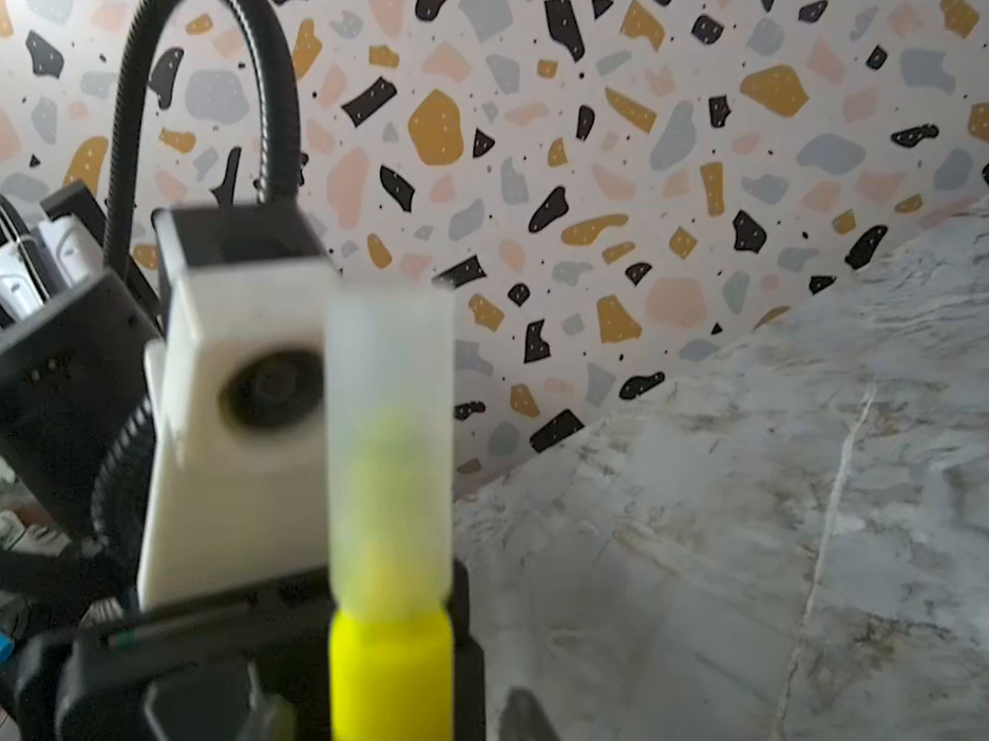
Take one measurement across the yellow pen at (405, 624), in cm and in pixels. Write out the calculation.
Real size ≈ 1.4 cm
Endpoints: (333, 624), (450, 624)
Size in the image = 450 - 333 = 117 px
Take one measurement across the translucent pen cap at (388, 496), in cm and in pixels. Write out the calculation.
Real size ≈ 3.6 cm
Endpoints: (387, 620), (390, 285)
Size in the image = √((390 - 387)² + (620 - 285)²) = 335 px
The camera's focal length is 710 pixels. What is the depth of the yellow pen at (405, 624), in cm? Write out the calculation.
Depth = focal length × real size / size in the image = 710 × 1.4 / 117 = 8.5 cm
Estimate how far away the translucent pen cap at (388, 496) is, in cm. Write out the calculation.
Depth = focal length × real size / size in the image = 710 × 3.6 / 335 = 7.6 cm
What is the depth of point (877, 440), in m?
0.466
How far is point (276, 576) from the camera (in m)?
0.168
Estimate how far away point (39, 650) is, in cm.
14.6
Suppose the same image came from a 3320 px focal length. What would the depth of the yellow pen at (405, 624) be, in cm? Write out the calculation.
Depth = focal length × real size / size in the image = 3320 × 1.4 / 117 = 39.7 cm
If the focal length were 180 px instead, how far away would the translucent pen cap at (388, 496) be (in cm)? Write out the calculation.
Depth = focal length × real size / size in the image = 180 × 3.6 / 335 = 1.9 cm
